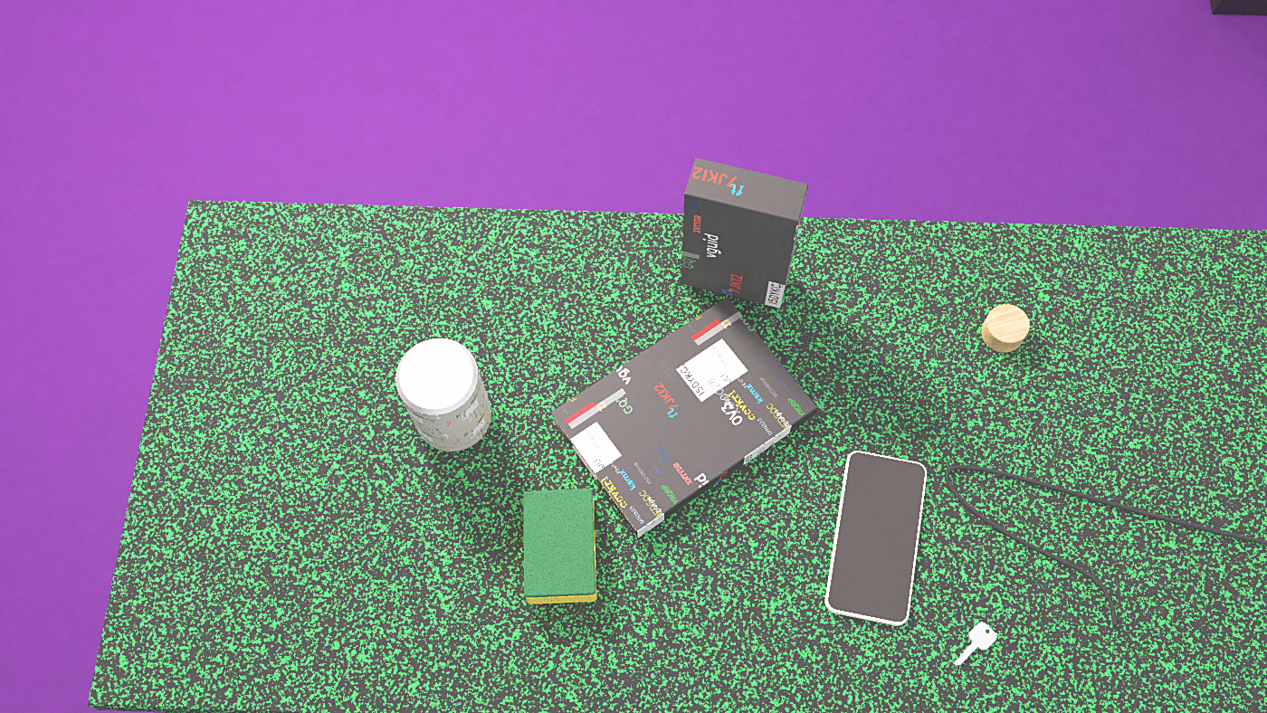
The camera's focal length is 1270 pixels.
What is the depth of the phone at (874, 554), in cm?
120.0
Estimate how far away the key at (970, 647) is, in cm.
117.0
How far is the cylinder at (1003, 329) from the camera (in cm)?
124.5
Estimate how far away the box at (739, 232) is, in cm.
115.9
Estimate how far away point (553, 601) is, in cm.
115.8
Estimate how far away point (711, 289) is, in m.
1.28
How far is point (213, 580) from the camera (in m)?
1.18
